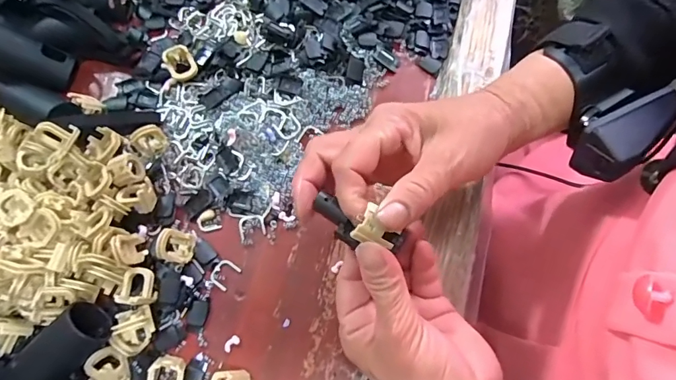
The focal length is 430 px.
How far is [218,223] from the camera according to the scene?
31.8 centimetres

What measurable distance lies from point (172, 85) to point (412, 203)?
0.773 feet

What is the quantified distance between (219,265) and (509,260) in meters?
0.23

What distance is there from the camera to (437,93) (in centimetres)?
34.4

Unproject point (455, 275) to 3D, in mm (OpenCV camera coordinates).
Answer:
(77, 56, 283)

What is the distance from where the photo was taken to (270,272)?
306 mm

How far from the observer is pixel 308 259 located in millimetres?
309

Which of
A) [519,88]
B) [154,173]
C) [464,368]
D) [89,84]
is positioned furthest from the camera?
[89,84]

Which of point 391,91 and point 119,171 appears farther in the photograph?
point 391,91

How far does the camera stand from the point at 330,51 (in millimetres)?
341

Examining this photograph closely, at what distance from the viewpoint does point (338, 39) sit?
1.157 feet

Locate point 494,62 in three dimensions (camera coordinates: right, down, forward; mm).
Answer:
(122, -99, 335)

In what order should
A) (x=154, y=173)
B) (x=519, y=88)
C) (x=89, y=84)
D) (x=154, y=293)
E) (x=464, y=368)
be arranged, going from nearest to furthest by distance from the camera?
(x=464, y=368) → (x=519, y=88) → (x=154, y=293) → (x=154, y=173) → (x=89, y=84)

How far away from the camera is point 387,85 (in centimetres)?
35.0

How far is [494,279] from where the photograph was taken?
0.36 m

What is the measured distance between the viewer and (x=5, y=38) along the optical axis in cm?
31.5

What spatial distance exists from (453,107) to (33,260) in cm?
28.3

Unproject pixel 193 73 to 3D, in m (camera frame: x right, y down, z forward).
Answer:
(-0.117, -0.094, 0.349)

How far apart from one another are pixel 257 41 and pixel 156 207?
0.513 feet

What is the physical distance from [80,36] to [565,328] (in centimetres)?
41.2

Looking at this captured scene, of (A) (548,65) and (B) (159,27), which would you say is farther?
(B) (159,27)

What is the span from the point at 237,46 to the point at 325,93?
0.08 meters

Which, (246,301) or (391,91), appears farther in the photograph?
(391,91)
